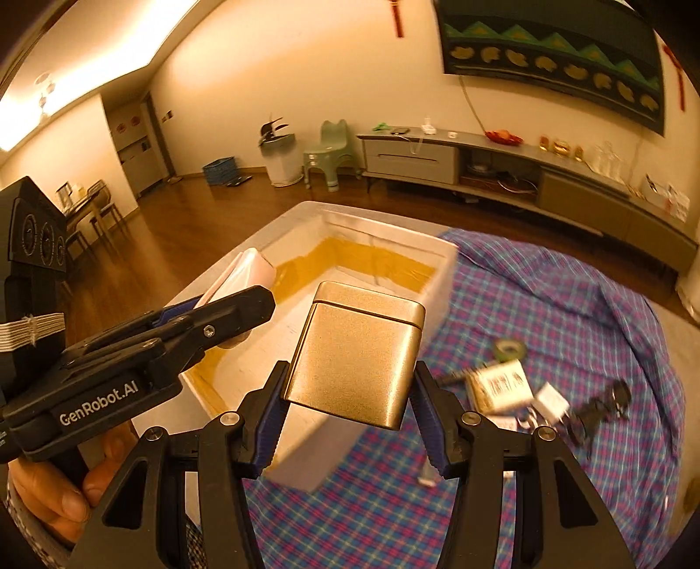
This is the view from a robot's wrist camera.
Width of the gold tin please. Answer in inches. Somewhere near 1.8 in.
Work out how far the white adapter at pixel column 551, row 401 is from the gold tin at pixel column 357, row 350. Answer in inches. About 11.3 in, straight-line.
Which lies at a shorter distance from the camera: the gold tin or the barcode? That's the gold tin.
depth from camera for the white adapter
Answer in inches. Approximately 9.1 in.
